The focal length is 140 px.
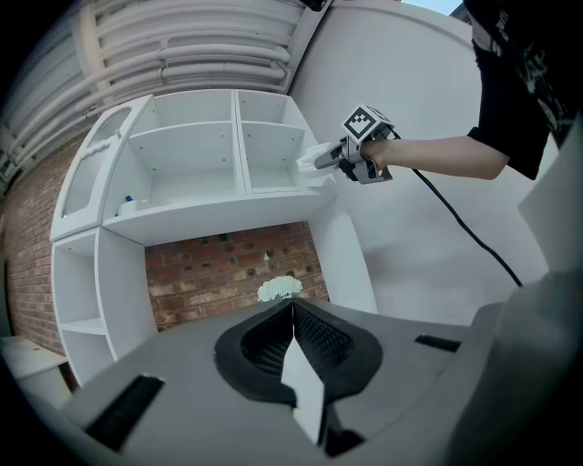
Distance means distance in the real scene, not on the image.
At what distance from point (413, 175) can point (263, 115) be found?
79.7 centimetres

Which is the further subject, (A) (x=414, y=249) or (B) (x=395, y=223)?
(B) (x=395, y=223)

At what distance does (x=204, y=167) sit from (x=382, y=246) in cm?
93.7

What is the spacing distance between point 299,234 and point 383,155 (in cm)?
52.0

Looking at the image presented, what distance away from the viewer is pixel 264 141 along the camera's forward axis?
49.2 centimetres

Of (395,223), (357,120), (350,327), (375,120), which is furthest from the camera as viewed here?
(395,223)

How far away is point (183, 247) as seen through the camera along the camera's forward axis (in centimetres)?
48.6

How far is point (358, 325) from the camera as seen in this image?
62 mm

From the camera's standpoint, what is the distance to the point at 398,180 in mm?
511

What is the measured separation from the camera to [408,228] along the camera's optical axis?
0.510 meters

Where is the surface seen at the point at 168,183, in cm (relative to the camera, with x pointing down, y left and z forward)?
(-21.8, 53.3, 46.1)

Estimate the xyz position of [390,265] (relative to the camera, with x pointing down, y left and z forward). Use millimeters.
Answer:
(164, -506, 609)

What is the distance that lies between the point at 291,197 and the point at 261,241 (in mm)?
307

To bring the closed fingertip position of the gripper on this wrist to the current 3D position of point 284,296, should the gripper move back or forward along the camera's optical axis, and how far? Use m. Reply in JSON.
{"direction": "forward", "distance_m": 0.265}

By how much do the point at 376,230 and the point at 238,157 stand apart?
703mm

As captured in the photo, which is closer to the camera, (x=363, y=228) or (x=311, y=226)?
(x=311, y=226)

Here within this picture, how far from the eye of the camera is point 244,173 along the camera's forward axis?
333 millimetres

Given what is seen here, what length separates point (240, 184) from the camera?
0.322 m

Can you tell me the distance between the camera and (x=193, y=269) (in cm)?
47.8

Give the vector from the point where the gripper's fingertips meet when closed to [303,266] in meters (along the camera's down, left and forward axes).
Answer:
(0.106, -0.051, 0.544)

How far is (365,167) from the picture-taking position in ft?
0.822

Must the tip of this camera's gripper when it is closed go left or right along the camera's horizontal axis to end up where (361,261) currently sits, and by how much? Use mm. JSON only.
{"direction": "right", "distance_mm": 204}

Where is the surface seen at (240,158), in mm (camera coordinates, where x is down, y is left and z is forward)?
(-207, 143, 341)

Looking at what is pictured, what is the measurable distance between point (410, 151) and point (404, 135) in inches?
18.37

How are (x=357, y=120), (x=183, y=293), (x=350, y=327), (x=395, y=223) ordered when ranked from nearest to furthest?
(x=350, y=327)
(x=357, y=120)
(x=183, y=293)
(x=395, y=223)

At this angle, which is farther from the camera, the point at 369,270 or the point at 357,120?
the point at 369,270

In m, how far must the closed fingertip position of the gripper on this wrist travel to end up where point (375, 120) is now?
0.305
